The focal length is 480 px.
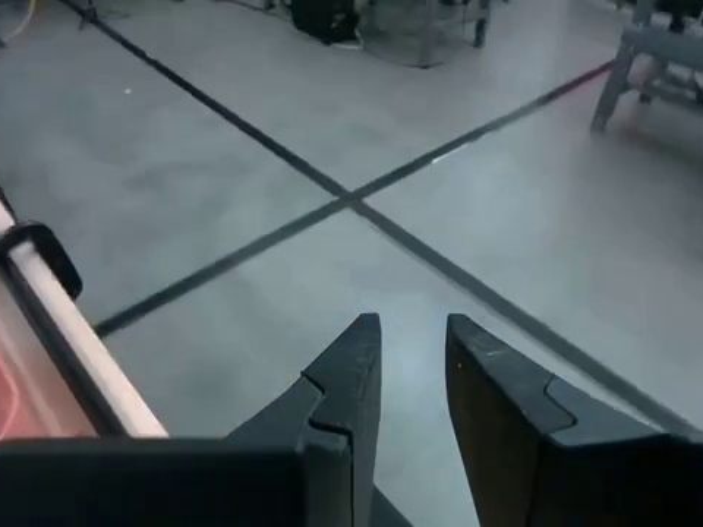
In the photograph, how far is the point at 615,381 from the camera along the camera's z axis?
4.682ft

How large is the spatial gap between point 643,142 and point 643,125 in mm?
207

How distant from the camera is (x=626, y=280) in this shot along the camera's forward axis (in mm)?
1735

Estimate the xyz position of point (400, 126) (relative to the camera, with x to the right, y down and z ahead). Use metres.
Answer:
(0.263, -0.725, 2.499)

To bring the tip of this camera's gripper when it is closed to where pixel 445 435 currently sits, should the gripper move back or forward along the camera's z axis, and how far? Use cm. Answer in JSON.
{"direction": "forward", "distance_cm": 119.1}

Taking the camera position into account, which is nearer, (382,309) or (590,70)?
(382,309)

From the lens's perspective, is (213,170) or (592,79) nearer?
(213,170)

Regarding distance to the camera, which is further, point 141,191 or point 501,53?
point 501,53

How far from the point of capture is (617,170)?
2238 millimetres

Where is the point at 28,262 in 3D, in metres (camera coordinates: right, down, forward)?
(-0.389, -0.001, 0.590)

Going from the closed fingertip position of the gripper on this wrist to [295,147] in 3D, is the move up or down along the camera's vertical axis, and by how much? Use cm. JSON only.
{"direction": "up", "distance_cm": 58.4}

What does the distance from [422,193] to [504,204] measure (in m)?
0.365

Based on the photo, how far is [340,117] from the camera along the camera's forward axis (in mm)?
2548

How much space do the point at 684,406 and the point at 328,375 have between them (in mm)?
1686

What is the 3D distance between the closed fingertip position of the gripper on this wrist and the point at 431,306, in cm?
155.8

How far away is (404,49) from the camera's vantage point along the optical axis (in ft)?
10.517

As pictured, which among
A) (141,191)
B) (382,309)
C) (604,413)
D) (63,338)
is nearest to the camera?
(604,413)

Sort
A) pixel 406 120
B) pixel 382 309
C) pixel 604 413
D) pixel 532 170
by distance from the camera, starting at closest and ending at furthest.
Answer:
pixel 604 413, pixel 382 309, pixel 532 170, pixel 406 120

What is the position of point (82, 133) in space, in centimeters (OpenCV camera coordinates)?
(-131.3, -63.6, 238.0)

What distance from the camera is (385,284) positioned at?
1.708 metres

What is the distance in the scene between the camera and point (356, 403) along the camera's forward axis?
2.61 inches

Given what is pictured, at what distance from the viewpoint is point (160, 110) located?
8.402 feet

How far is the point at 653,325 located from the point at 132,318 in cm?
175.6

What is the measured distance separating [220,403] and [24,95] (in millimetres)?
2310

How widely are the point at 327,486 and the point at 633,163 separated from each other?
2689 millimetres

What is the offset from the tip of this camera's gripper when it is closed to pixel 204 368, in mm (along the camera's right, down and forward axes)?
(-452, 293, 1331)

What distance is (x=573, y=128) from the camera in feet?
8.274
